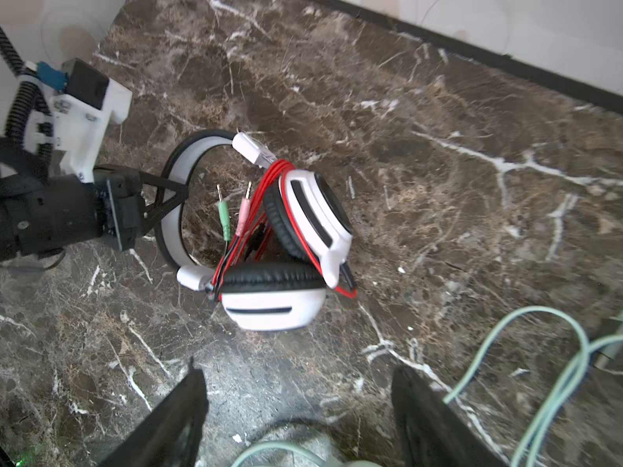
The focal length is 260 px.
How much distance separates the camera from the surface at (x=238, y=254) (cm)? 26 centimeters or so.
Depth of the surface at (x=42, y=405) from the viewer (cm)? Looks like 34 centimeters.
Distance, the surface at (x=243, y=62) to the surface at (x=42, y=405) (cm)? roughly 51 centimeters
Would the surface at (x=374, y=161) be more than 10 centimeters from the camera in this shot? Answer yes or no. Yes.
